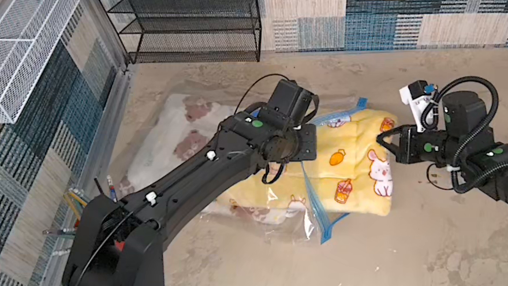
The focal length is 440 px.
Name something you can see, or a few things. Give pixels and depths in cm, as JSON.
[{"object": "white bear print blanket", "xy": [185, 120], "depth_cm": 103.9}]
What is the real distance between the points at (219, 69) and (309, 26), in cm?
27.4
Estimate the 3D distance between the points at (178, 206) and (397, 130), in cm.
45.0
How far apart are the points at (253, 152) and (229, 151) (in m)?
0.033
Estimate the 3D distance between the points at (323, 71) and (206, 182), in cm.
70.9
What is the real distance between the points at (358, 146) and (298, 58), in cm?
45.4
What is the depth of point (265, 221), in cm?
90.2
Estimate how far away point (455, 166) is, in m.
0.678
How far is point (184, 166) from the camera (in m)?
0.540
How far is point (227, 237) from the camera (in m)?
0.906
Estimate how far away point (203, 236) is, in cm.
91.1
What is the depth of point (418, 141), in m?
0.770
